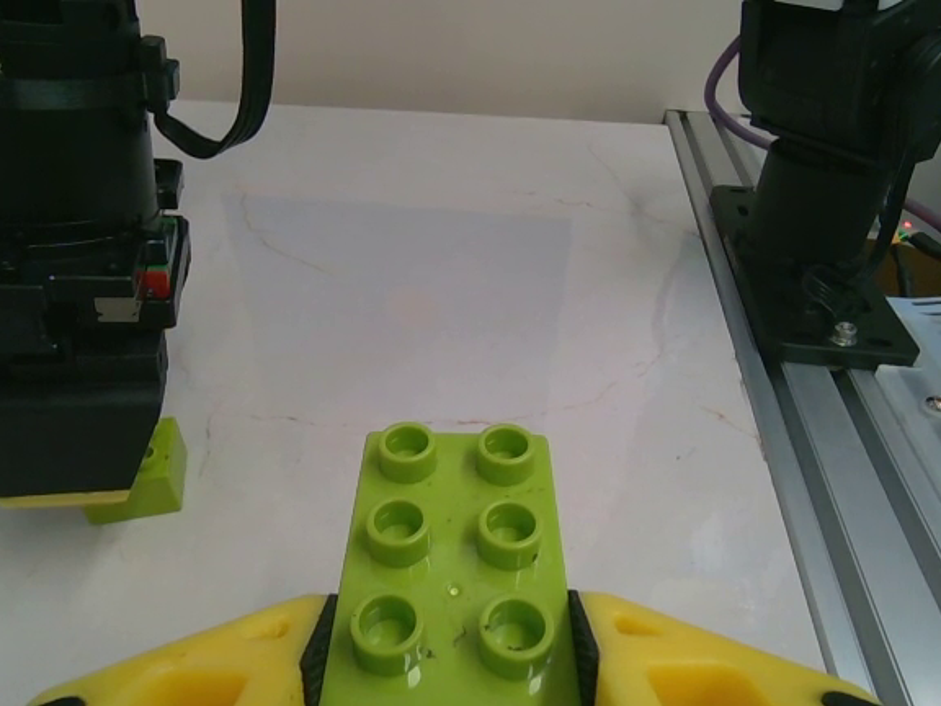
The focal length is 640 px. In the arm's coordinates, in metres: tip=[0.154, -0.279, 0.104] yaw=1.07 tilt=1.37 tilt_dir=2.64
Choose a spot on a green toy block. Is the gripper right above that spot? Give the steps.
Green toy block: pixel (453, 685)
Spot straight below the gripper: (452, 630)
Gap right in the image: about 0.000 m
Gap up in the image: about -0.014 m
Image right, in the arm's axes = (cos(yaw), sin(yaw)) = (cos(1.07), sin(1.07)) = (0.480, 0.877)
Image up, in the arm's axes = (-sin(yaw), cos(yaw)) = (-0.877, 0.480)
Move = gap right * image right + gap up * image up = 0.000 * (0.480, 0.877) + (-0.014) * (-0.877, 0.480) = (0.012, -0.007) m
New position = tip + move = (0.154, -0.279) + (0.012, -0.007) = (0.166, -0.286) m
Length of the move = sqrt(0.012^2 + (-0.007)^2) = 0.014 m
Lined up (within 0.02 m)? 0.014 < 0.02, so yes
